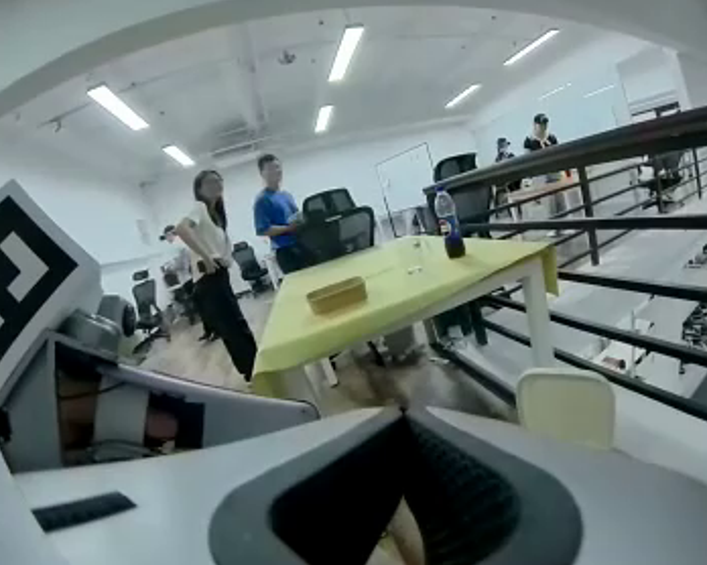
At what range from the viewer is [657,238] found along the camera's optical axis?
187.7 cm

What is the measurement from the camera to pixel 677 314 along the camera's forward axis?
213.9cm

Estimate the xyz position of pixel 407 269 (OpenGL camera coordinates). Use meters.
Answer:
(0.165, 0.040, -0.935)

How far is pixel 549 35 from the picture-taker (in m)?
2.917

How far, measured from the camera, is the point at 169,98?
377.0 cm

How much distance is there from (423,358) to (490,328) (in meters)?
0.562

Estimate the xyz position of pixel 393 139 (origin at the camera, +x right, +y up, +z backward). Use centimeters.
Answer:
(70.3, 271.8, -545.0)

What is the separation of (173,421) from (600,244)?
8.645 ft

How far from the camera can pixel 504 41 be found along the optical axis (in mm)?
3571

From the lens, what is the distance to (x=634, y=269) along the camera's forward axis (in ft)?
5.646

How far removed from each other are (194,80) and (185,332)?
387.3cm

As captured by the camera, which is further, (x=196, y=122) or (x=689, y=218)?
(x=196, y=122)

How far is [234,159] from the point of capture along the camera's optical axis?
18.212 feet

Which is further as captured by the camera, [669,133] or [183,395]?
[669,133]

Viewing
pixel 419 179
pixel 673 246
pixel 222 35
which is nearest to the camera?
pixel 673 246

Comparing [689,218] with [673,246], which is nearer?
[689,218]

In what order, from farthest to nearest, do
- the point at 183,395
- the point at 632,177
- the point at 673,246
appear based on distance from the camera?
the point at 632,177 > the point at 673,246 > the point at 183,395

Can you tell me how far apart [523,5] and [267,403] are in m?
2.672

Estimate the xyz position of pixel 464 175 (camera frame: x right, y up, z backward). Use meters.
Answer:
(0.454, 0.445, -1.177)

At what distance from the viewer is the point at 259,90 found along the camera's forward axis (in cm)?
424.4

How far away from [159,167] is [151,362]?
389.4cm

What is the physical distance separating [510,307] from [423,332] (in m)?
1.028

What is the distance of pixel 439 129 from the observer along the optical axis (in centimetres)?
541.9
